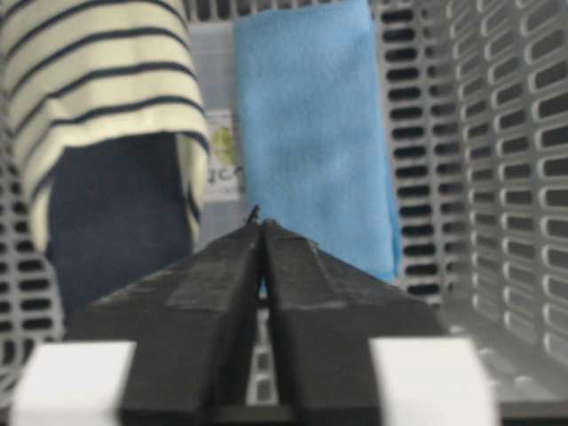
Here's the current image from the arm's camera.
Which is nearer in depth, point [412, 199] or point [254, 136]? point [254, 136]
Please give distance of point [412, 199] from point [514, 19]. 145 mm
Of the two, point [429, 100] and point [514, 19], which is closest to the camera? point [514, 19]
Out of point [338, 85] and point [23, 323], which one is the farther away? point [23, 323]
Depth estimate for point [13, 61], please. 302 mm
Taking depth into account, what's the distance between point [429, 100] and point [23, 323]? 334 mm
